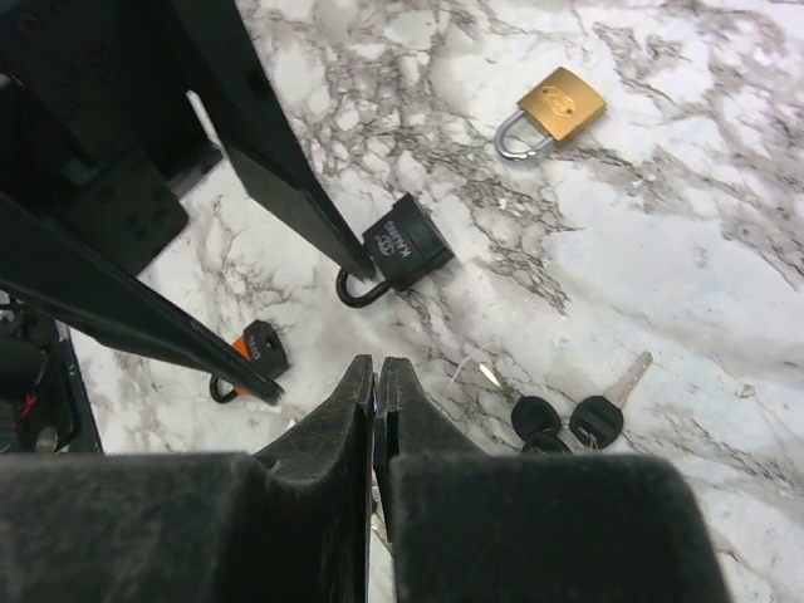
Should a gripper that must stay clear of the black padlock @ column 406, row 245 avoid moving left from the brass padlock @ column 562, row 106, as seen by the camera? yes
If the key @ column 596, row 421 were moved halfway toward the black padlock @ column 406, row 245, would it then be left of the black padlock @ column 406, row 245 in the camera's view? no
